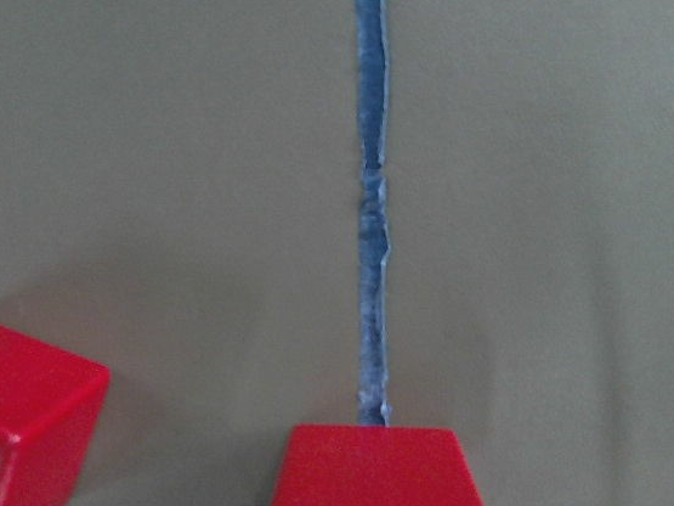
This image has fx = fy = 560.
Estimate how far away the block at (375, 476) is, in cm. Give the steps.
True span ≈ 4.7 cm
Edges: (279, 476), (471, 476)
Apparent span = 471 - 279 = 192 px
Depth = focal length · true span / apparent span = 560 · 4.7 / 192 = 13.7 cm
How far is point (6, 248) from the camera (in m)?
0.17
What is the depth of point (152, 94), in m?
0.17
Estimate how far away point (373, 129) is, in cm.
16.4
